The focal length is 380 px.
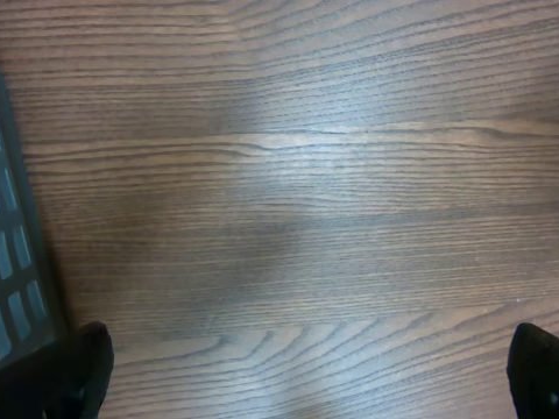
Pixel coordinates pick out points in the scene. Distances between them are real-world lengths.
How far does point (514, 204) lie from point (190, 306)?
11.30 inches

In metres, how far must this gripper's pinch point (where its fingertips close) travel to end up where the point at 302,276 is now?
0.22

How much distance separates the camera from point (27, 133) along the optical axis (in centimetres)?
28.3

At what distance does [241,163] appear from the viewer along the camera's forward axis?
29.6cm

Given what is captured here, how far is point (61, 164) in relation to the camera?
28.7cm

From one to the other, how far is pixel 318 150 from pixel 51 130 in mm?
197

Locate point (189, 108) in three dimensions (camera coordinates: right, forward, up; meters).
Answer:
(-0.067, 0.288, 0.075)

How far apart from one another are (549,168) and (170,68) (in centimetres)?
32.3

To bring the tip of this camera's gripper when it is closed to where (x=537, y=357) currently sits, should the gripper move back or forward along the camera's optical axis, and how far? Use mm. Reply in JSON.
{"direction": "back", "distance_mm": 19}

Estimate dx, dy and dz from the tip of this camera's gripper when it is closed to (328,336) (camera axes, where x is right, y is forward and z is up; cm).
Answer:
(3.7, 22.3, -7.4)

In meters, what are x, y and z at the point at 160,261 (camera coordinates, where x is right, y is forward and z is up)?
(-0.092, 0.301, -0.040)

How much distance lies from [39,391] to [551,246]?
38.1cm

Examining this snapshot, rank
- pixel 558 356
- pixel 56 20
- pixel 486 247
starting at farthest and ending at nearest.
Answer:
pixel 486 247 > pixel 56 20 > pixel 558 356

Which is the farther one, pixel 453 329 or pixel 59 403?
pixel 453 329

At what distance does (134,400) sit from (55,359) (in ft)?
0.91

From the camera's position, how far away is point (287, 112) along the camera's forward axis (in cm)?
29.3

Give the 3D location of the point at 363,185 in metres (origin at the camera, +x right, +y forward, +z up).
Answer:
(0.069, 0.304, 0.019)

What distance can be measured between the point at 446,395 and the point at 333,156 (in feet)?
0.79

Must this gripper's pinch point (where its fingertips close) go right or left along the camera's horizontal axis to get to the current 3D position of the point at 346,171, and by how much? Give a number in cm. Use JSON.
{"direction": "right", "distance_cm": 4.9}

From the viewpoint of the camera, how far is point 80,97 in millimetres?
283

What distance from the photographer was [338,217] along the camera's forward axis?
306mm

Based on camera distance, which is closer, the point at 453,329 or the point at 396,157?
the point at 396,157

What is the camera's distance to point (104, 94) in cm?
28.3

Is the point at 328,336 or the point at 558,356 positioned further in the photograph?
the point at 328,336

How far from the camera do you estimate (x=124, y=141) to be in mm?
288

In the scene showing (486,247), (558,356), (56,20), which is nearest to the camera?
(558,356)

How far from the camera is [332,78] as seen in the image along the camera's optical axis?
0.956 feet
